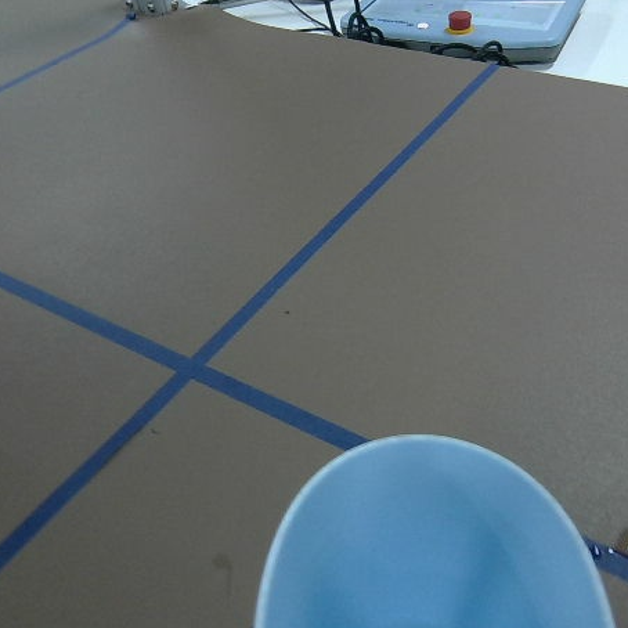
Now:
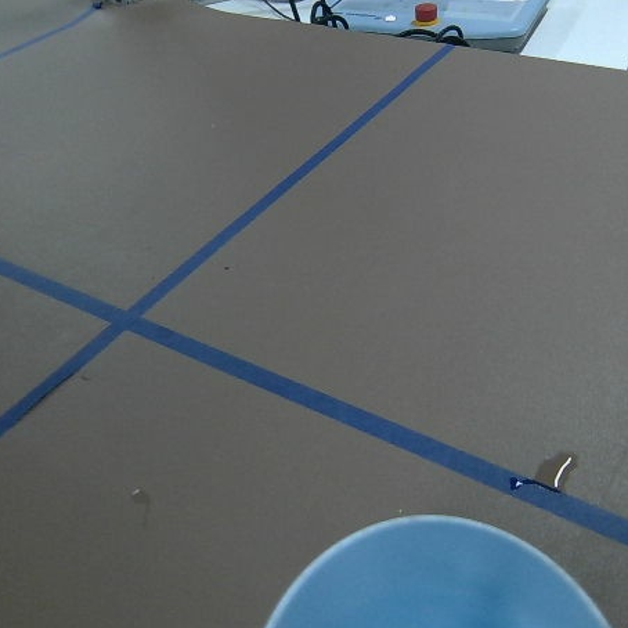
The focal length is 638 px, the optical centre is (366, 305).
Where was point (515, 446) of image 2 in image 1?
[592, 512]
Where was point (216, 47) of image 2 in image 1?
[255, 66]
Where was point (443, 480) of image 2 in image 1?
hidden
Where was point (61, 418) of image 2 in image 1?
[136, 474]
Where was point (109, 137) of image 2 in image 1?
[156, 165]
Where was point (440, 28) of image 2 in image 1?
[479, 41]
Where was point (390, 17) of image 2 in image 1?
[423, 24]
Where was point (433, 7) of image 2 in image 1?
[467, 15]
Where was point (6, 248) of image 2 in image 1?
[64, 287]
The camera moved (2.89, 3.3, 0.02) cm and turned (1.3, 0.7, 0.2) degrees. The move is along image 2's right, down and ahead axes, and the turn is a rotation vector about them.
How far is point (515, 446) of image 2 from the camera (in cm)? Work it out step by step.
Match in image 1: (592, 512)
Lens distortion: small
Without the rotation = (592, 512) rotated by (-1.3, -0.7, -0.2) degrees = (586, 526)
Shift in y = 526 - 446 = 80 px
Pixels from centre = 526 - 305 = 221 px
Depth = (focal length * move down - pixels from centre * move ahead) / shift = (638 * 3.3 - 221 * 0.02) / 80 = (2105.4 - 4.42) / 80 = 2100.98 / 80 = 26.3 cm
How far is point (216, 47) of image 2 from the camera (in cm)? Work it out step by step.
Match in image 1: (255, 66)
Lens distortion: small
Without the rotation = (255, 66) rotated by (-1.3, -0.7, -0.2) degrees = (247, 82)
Shift in y = 82 - 47 = 35 px
Pixels from centre = 82 - 305 = -223 px
Depth = (focal length * move down - pixels from centre * move ahead) / shift = (638 * 3.3 - (-223) * 0.02) / 35 = (2105.4 - (-4.46)) / 35 = 2109.86 / 35 = 60.3 cm
